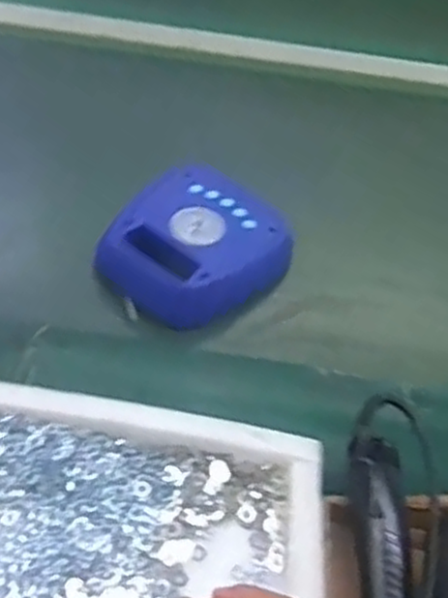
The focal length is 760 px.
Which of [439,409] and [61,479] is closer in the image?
[61,479]

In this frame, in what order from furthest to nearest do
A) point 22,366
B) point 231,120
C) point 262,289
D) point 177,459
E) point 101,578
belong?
point 231,120
point 262,289
point 22,366
point 177,459
point 101,578

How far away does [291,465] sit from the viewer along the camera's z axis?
1.940ft

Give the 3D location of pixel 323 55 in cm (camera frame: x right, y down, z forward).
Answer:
(13.4, -33.1, 104.2)

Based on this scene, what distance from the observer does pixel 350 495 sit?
587mm

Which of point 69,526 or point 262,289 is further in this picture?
point 262,289

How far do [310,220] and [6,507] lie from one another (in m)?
0.468

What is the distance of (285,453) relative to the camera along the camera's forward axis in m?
0.596

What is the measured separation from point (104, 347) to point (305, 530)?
0.814ft

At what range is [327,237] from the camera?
2.780 ft

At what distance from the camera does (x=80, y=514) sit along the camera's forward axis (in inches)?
21.84

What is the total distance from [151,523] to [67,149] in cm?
46.0

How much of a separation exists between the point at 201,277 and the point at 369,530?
0.264 m

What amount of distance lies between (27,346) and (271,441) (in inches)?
9.01

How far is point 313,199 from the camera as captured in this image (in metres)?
0.879

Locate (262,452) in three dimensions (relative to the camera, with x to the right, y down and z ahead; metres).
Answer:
(0.029, 0.117, 0.599)

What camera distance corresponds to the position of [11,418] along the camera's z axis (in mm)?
582

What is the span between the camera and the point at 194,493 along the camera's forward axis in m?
0.581

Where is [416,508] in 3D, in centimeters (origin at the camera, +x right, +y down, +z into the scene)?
(13.8, 15.1, 57.9)

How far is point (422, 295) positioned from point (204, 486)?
0.341 meters

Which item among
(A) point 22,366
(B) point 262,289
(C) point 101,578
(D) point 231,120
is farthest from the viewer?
(D) point 231,120

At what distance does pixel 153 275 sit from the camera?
28.01 inches

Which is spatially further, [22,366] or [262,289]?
[262,289]
